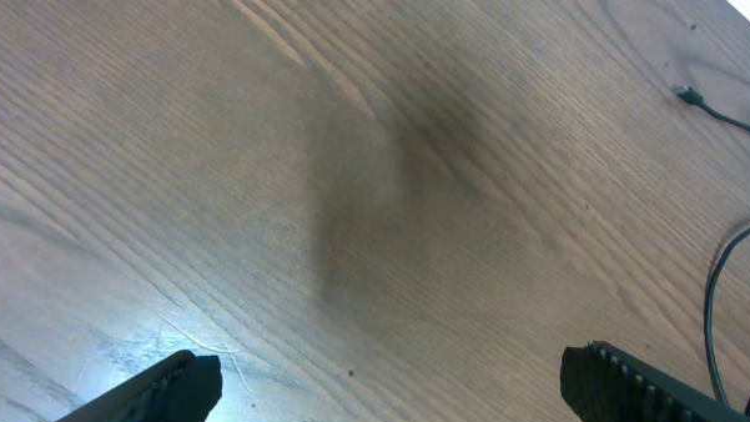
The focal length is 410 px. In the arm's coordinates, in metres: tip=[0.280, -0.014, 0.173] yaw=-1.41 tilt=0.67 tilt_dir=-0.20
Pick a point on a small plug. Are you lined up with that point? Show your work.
Small plug: at (684, 93)
Where the gripper would land if it went straight down: (312, 319)
Offset right in the image ≈ 0.335 m
Offset up in the image ≈ 0.207 m
Image right, in the arm's axes = (cos(yaw), sin(yaw)) = (cos(-1.41), sin(-1.41)) = (0.160, -0.987)
Image up, in the arm's axes = (-sin(yaw), cos(yaw)) = (0.987, 0.160)
Move = offset right × image right + offset up × image up = 0.335 × (0.160, -0.987) + 0.207 × (0.987, 0.160) = (0.258, -0.298) m
Goal = tip + move = (0.280, -0.014) + (0.258, -0.298) = (0.538, -0.312) m
Length of the move = √(0.258² + (-0.298)²) = 0.394 m
Lined up (within 0.02 m)? 0.394 ≥ 0.02, so no
